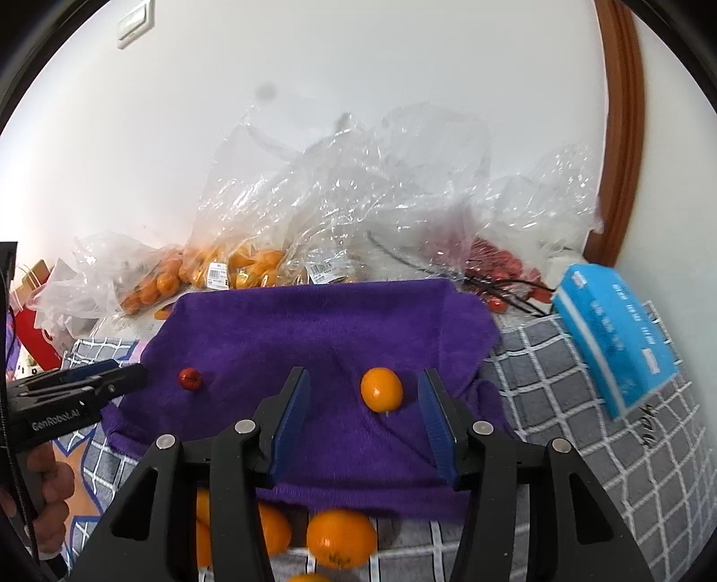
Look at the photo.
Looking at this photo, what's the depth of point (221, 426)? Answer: 20.3 cm
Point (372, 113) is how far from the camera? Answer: 30.3 cm
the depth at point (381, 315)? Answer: 28.5 cm
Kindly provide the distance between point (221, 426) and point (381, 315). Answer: 19.1 cm
